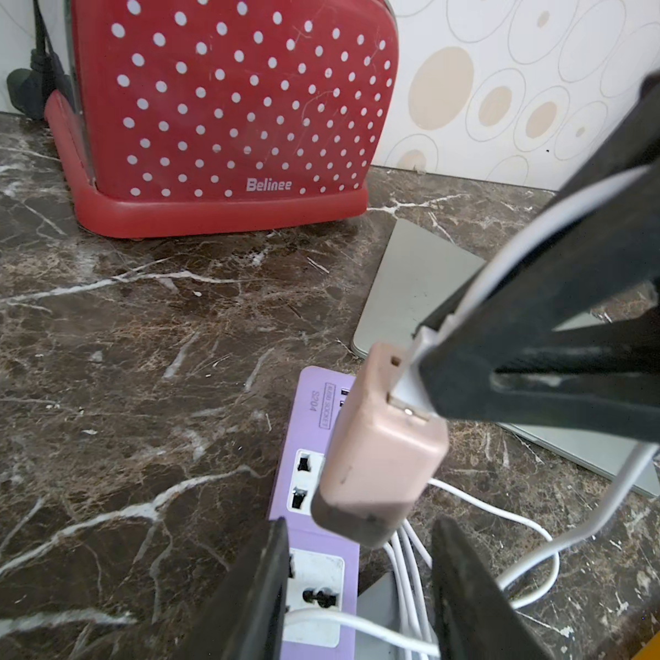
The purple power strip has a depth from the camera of 25.1 centimetres.
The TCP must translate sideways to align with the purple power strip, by 2.3 centimetres left.
